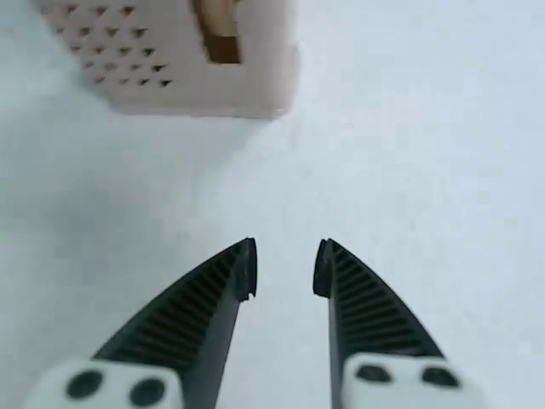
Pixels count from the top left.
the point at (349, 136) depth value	10.9 in
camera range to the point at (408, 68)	11.3 in
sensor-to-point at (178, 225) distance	10.6 in
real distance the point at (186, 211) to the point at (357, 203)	4.7 in
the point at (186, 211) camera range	10.7 in
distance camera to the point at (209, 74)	9.9 in
